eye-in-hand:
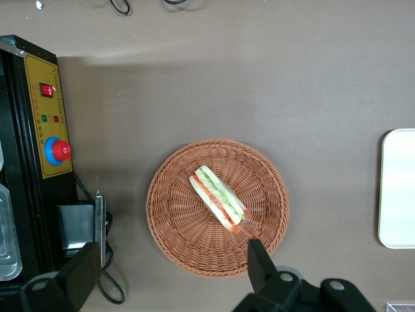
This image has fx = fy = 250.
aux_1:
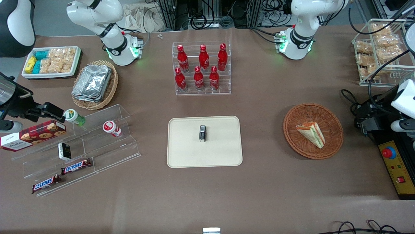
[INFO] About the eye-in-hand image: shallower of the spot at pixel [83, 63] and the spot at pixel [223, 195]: the spot at pixel [223, 195]
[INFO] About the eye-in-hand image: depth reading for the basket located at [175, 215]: 56 centimeters
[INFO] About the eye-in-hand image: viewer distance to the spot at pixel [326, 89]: 53 centimeters
